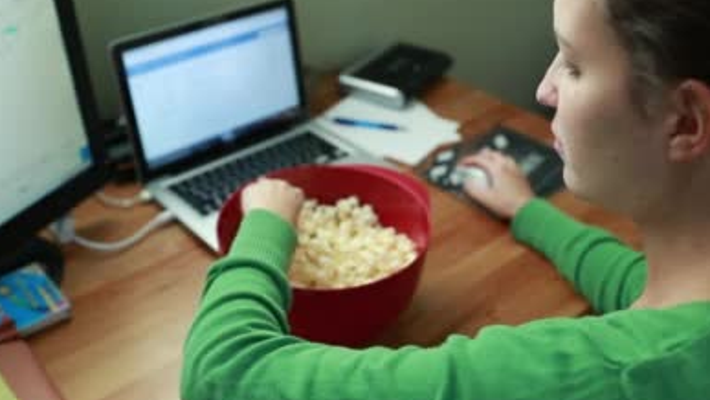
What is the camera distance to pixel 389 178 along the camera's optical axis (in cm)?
97

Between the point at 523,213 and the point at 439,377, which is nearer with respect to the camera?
the point at 439,377

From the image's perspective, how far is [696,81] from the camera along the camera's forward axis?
549mm

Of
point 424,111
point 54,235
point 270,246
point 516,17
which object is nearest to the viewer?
point 270,246

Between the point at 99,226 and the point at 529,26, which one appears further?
the point at 529,26

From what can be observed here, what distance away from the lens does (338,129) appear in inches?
49.5

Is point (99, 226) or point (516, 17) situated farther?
point (516, 17)

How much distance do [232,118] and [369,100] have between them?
0.92 feet

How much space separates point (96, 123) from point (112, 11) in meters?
0.26

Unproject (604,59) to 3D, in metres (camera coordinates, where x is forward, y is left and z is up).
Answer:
(0.59, -0.18, 0.10)

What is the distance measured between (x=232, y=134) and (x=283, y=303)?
48 cm

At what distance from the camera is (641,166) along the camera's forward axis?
24.2 inches

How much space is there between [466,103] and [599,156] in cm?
73

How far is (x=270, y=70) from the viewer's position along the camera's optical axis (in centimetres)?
119

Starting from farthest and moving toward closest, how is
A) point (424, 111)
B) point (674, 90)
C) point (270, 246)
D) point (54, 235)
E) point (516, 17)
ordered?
point (516, 17) → point (424, 111) → point (54, 235) → point (270, 246) → point (674, 90)

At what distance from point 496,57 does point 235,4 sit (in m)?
0.80

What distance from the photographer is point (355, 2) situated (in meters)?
1.49

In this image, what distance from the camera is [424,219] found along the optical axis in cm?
91

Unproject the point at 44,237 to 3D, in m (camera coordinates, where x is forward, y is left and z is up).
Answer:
(1.02, 0.41, -0.05)

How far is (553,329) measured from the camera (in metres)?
0.61

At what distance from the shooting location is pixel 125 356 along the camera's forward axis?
0.84 m

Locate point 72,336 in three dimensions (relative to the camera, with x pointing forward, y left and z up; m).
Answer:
(0.87, 0.32, -0.16)

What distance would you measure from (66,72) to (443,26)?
3.20 ft
